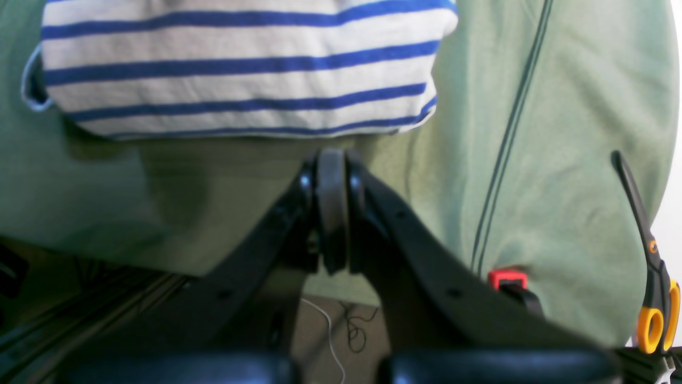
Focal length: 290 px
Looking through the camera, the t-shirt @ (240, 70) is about 13.6 centimetres away.
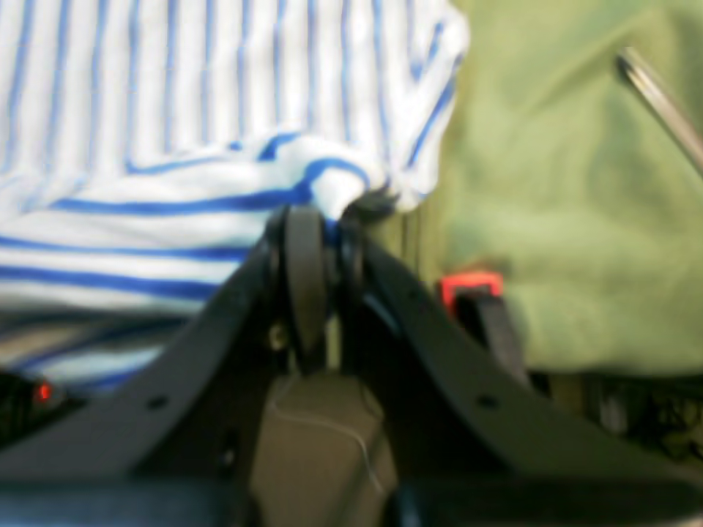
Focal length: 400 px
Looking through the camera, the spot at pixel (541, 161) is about 21.4 centimetres away.
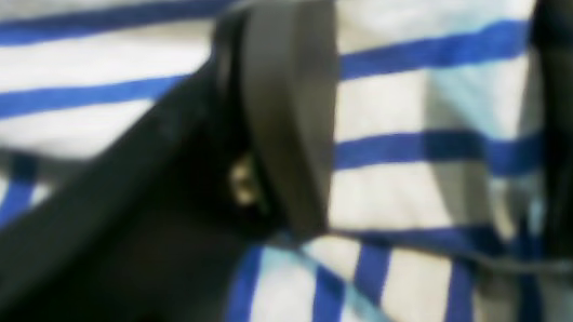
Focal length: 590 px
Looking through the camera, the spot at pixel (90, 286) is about 7.1 centimetres away.
